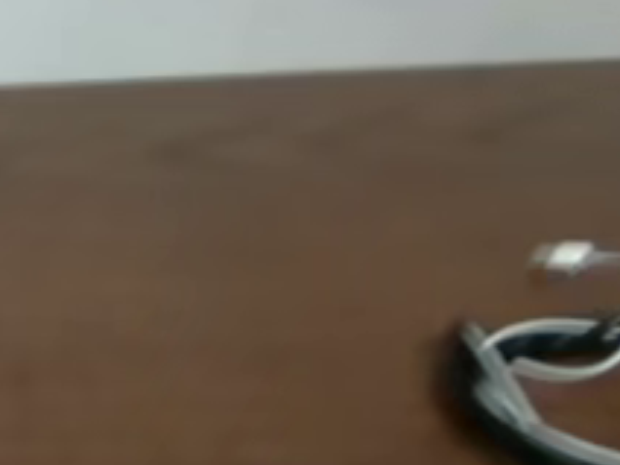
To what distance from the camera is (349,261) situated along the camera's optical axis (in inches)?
18.57

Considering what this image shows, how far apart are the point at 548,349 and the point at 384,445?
0.313 ft

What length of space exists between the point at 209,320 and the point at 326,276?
0.069 m

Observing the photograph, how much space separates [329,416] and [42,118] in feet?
0.928

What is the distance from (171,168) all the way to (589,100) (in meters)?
0.309

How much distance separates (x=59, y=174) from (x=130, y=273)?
0.099m

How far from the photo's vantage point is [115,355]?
0.386 m

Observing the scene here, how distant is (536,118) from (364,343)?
28.3 centimetres

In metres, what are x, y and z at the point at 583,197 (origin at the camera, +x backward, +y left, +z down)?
(-0.562, -0.147, -0.019)

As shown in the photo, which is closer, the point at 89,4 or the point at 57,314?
the point at 57,314

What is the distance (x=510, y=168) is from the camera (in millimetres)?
583

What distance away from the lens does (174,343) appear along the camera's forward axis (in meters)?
0.398

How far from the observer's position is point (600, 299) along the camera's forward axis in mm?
477

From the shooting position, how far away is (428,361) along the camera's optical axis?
16.38 inches

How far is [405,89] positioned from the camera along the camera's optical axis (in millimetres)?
663

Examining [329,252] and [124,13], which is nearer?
[329,252]

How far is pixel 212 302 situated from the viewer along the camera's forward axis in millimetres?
426

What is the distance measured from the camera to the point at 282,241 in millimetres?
478

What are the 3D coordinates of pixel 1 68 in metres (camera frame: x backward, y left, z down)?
(-0.578, 0.194, -0.103)

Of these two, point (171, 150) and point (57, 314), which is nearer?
point (57, 314)

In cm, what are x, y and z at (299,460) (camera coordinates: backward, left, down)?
(-35.2, 0.5, 8.4)

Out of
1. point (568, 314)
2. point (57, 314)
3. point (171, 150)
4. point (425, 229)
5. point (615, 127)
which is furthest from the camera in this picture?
point (615, 127)

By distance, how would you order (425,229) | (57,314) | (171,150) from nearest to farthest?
(57,314) < (425,229) < (171,150)
